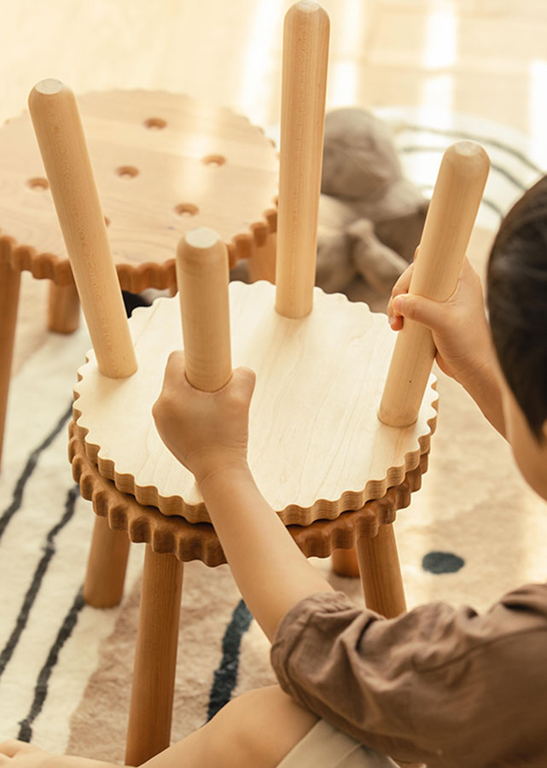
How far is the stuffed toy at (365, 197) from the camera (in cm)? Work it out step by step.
Endpoints: (379, 119), (367, 303)
Physical size: about 19.9 cm
Apparent size = sqrt((379 - 367)^2 + (303 - 119)^2) = 184 px
Focal length: about 1960 px
Distance = focal length * physical size / apparent size = 1960 * 19.9 / 184 = 212.0 cm
